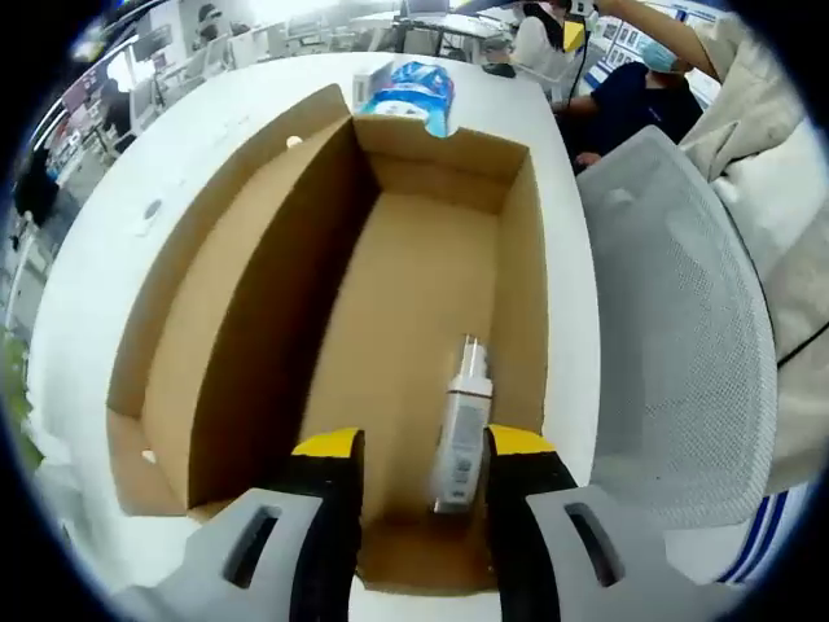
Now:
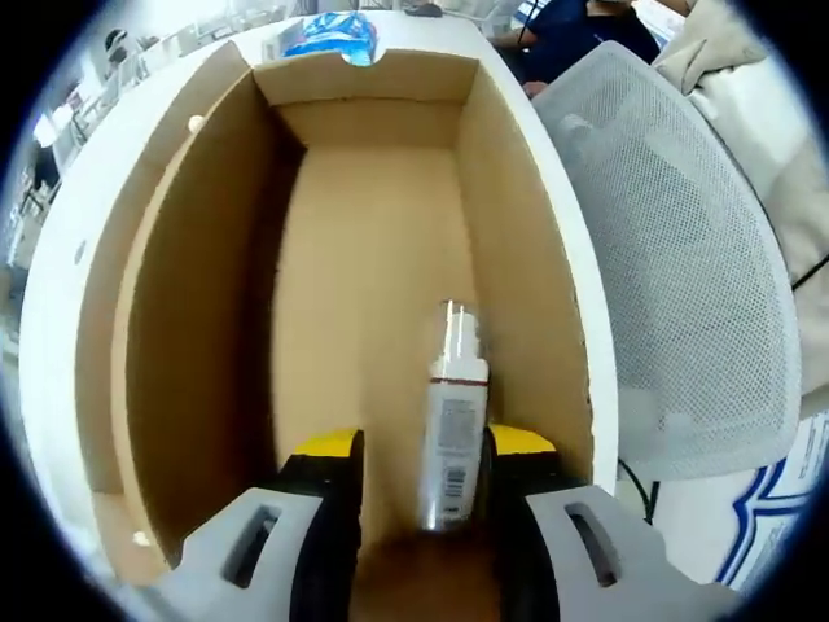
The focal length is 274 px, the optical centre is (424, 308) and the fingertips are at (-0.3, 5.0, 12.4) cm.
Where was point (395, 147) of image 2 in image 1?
[454, 204]
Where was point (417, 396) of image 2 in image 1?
[436, 402]
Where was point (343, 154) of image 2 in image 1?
[411, 202]
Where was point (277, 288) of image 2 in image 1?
[335, 308]
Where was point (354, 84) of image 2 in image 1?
[429, 149]
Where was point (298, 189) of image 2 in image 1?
[369, 225]
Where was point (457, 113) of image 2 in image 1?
[506, 188]
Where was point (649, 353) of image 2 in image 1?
[637, 413]
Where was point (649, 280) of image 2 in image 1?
[649, 348]
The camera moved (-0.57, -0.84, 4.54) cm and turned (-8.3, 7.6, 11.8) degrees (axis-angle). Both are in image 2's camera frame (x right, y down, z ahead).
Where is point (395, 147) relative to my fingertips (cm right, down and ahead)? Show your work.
In image 1: (454, 204)
Lens distortion: too large to triangulate
Estimated depth ~ 19.2 cm
Right of the camera ~ -2.3 cm
Down from the camera ~ -13.0 cm
Offset = (right, down, depth) - fingertips = (-2.3, -13.0, 19.2) - (-0.3, 5.0, 12.4) = (-2.0, -18.0, 6.8) cm
Would closing now pinch that exact spot? no
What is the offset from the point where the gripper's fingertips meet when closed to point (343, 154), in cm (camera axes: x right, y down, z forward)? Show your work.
In image 1: (411, 202)
Lens distortion: too large to triangulate
Estimated depth ~ 18.5 cm
Right of the camera ~ -6.4 cm
Down from the camera ~ -12.1 cm
Offset = (right, down, depth) - fingertips = (-6.4, -12.1, 18.5) - (-0.3, 5.0, 12.4) = (-6.1, -17.1, 6.1) cm
Would closing now pinch that exact spot? no
